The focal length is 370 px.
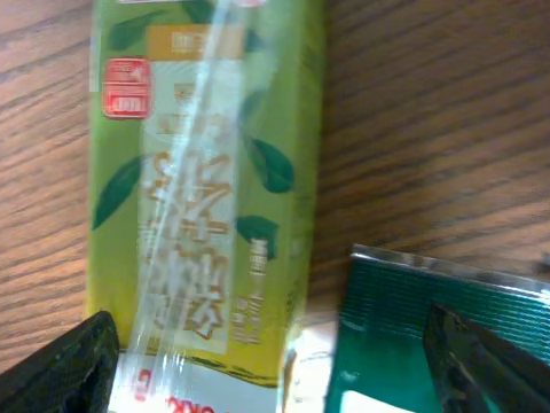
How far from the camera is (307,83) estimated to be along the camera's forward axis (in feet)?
0.316

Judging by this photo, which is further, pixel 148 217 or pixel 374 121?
pixel 374 121

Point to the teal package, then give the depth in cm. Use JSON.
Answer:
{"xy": [390, 328], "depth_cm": 11.6}

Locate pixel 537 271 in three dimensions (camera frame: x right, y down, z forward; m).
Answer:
(0.075, 0.019, 0.108)

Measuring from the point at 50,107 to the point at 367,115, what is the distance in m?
0.118

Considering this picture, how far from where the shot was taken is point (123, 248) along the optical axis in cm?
9.3

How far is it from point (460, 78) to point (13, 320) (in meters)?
0.185

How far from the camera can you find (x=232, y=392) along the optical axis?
0.088m

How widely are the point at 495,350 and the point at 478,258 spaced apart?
0.046 metres

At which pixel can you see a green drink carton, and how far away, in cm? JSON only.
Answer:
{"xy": [203, 185], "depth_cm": 8.9}

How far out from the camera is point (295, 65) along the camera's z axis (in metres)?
0.086

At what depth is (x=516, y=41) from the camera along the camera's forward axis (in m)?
0.107

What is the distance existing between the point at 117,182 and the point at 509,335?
0.387 ft

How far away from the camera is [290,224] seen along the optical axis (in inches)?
3.43

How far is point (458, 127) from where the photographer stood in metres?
0.111

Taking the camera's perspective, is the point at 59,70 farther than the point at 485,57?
Yes

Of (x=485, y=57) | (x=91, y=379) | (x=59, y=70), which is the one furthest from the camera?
(x=59, y=70)

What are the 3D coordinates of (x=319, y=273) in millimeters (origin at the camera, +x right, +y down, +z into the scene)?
(14, 22, 121)

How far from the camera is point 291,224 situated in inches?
3.43
